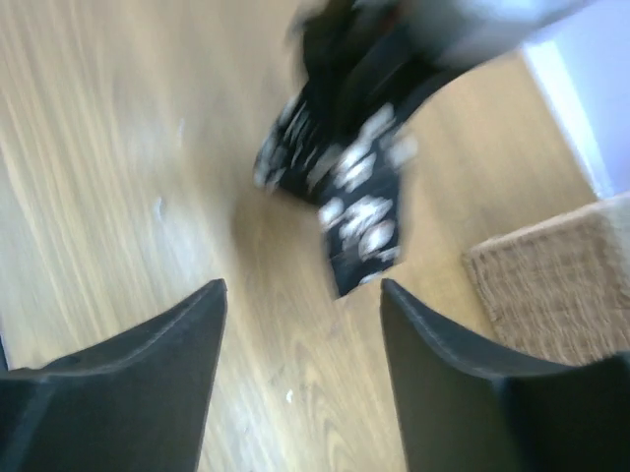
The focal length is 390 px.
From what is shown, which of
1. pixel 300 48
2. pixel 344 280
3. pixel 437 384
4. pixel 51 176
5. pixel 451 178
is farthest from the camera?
pixel 451 178

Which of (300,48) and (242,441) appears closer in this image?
(300,48)

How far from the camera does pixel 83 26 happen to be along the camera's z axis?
315mm

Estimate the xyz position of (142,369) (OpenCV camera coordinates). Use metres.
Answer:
(-0.035, 0.026, 0.076)

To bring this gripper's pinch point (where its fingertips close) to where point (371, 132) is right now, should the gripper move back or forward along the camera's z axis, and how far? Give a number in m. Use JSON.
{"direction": "forward", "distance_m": 0.065}

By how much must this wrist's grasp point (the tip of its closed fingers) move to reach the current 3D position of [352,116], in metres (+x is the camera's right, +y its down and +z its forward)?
(0.027, -0.091, 0.078)

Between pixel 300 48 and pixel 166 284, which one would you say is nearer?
pixel 300 48

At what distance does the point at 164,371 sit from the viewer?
0.087 meters

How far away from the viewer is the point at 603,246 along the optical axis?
29.4 cm

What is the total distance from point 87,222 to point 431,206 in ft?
1.062

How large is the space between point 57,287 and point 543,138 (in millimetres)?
603

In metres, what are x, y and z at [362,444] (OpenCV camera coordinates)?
(0.037, 0.169, 0.314)

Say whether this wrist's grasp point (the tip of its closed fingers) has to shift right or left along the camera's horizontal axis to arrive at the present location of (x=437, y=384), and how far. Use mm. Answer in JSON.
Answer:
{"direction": "right", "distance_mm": 30}

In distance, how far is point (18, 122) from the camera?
0.275 metres

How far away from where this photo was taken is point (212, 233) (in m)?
0.312

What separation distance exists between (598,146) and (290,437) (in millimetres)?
609

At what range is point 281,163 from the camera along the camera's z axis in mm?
265

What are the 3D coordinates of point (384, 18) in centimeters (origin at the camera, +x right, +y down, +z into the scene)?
(3.1, -10.3, 17.9)

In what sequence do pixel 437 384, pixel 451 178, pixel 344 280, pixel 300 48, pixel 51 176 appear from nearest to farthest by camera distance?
pixel 437 384 < pixel 344 280 < pixel 300 48 < pixel 51 176 < pixel 451 178

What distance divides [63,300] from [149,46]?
224 mm

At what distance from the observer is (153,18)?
0.343 m

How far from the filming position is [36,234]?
0.857 ft

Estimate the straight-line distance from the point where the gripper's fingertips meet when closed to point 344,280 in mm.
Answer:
66

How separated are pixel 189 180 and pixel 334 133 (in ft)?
0.455

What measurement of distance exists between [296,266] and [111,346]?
249mm

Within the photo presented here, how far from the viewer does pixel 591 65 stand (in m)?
0.566

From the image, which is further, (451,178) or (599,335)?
(451,178)
